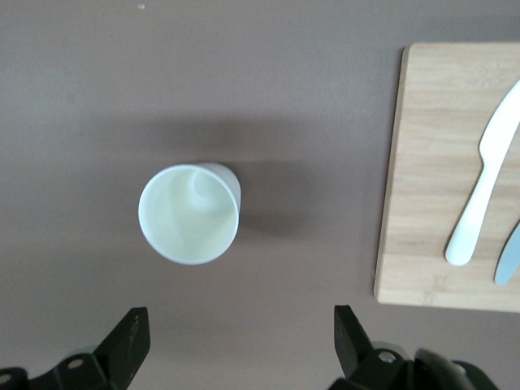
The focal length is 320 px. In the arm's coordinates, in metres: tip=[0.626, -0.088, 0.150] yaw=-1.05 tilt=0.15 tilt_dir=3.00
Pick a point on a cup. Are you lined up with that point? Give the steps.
Cup: pixel (190, 201)
Spot straight below the gripper: (263, 220)
Gap right in the image ~ -0.071 m
Gap up in the image ~ 0.021 m
Image right, in the arm's axes = (cos(yaw), sin(yaw)) = (cos(-1.05), sin(-1.05)) = (0.498, -0.867)
Image up, in the arm's axes = (-sin(yaw), cos(yaw)) = (0.867, 0.498)
Move = gap right * image right + gap up * image up = -0.071 * (0.498, -0.867) + 0.021 * (0.867, 0.498) = (-0.017, 0.072) m
Target = tip + move = (0.626, -0.088) + (-0.017, 0.072) = (0.609, -0.016) m
Distance to move = sqrt((-0.017)**2 + 0.072**2) = 0.074 m
Lined up (within 0.02 m)? 0.074 >= 0.02, so no
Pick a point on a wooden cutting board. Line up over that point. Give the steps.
Wooden cutting board: pixel (453, 84)
Spot straight below the gripper: (263, 220)
Gap right in the image ~ 0.156 m
Gap up in the image ~ 0.124 m
Image right, in the arm's axes = (cos(yaw), sin(yaw)) = (cos(-1.05), sin(-1.05)) = (0.498, -0.867)
Image up, in the arm's axes = (-sin(yaw), cos(yaw)) = (0.867, 0.498)
Move = gap right * image right + gap up * image up = 0.156 * (0.498, -0.867) + 0.124 * (0.867, 0.498) = (0.185, -0.074) m
Target = tip + move = (0.626, -0.088) + (0.185, -0.074) = (0.811, -0.162) m
Distance to move = sqrt(0.185**2 + (-0.074)**2) = 0.199 m
Already lined up (within 0.02 m)? 0.199 >= 0.02, so no
